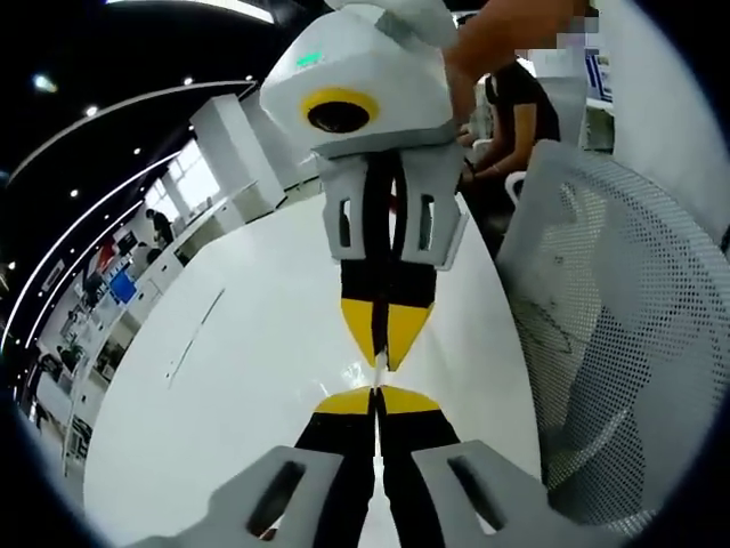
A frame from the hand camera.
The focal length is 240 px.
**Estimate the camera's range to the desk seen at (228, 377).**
It's about 29.8 centimeters away.

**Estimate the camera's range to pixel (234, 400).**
It's about 26.1 centimeters away.

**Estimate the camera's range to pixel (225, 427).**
It's about 22.8 centimeters away.

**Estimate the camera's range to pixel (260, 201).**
It's about 386.2 centimeters away.

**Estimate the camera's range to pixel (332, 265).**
It's about 42.8 centimeters away.

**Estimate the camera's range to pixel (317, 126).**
It's about 8.0 centimeters away.

